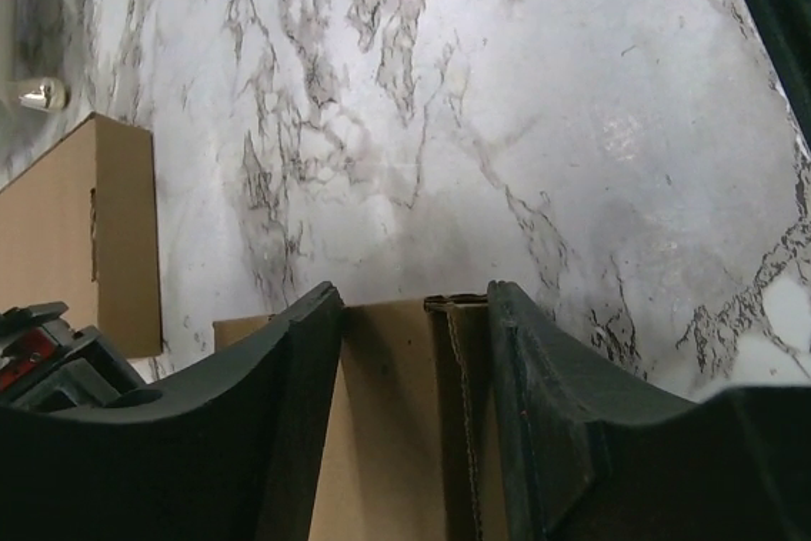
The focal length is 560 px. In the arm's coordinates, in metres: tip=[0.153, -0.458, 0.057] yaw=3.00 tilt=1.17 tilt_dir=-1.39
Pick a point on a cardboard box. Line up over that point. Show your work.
Cardboard box: pixel (70, 231)
Where the gripper would land: (415, 295)
Offset right in the picture ≈ -0.240 m
Offset up in the picture ≈ 0.044 m
Picture right, in the arm's axes = (cos(yaw), sin(yaw)) = (cos(3.00), sin(3.00)) = (-0.990, 0.141)
Picture up, in the arm's axes = (-sin(yaw), cos(yaw)) = (-0.141, -0.990)
Move = offset right × picture right + offset up × picture up = -0.240 × (-0.990, 0.141) + 0.044 × (-0.141, -0.990) = (0.231, -0.077) m
New position = tip + move = (0.153, -0.458) + (0.231, -0.077) = (0.384, -0.535) m
Distance to move = √(0.231² + (-0.077)²) = 0.243 m
Lined up before moving (within 0.02 m)? 0.243 ≥ 0.02, so no
